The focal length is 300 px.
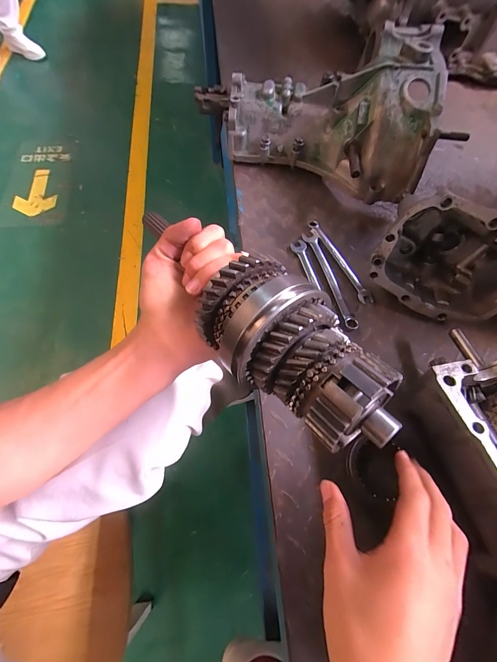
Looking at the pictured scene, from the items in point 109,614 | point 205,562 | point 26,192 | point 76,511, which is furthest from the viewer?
point 26,192

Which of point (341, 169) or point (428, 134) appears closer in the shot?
point (428, 134)

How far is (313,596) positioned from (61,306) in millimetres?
1269

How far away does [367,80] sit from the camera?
16.62 inches

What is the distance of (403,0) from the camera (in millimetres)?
537

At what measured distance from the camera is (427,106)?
0.40 meters

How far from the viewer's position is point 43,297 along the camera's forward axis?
1.19m

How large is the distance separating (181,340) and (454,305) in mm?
381

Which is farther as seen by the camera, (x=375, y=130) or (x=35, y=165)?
(x=35, y=165)

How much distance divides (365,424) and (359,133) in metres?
0.44

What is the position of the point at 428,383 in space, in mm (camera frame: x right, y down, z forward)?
(173, 51, 286)

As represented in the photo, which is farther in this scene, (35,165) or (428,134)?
(35,165)

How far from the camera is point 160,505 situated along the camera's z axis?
2.831 feet

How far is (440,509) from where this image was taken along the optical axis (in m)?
0.22

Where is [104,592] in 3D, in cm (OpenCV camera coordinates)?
(-22.7, 41.1, 46.8)

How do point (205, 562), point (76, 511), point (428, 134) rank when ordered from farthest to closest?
point (205, 562), point (428, 134), point (76, 511)

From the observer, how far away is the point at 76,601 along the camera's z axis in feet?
1.49

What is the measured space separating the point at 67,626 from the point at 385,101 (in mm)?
875

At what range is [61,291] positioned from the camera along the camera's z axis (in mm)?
1209

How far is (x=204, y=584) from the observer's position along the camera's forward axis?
31.28 inches

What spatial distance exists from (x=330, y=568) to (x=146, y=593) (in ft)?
2.73

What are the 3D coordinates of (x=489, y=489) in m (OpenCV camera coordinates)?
(0.196, 0.129, 0.243)

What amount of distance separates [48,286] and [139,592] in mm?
1105
